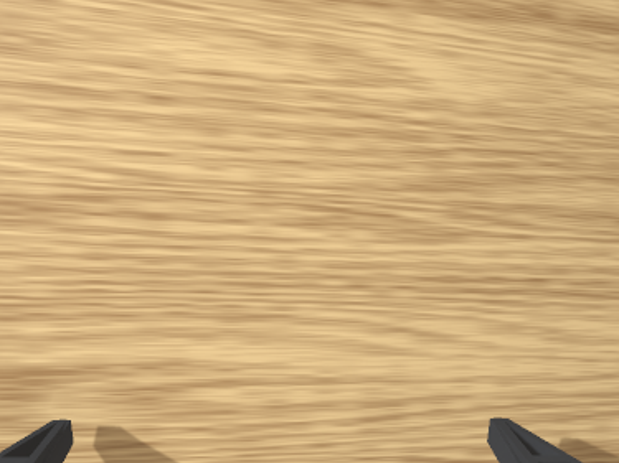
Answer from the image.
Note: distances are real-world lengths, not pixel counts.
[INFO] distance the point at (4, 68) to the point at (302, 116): 77 mm
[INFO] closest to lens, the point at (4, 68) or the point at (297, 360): The point at (4, 68)
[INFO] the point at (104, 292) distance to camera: 141 mm
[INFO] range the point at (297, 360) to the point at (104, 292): 58 mm
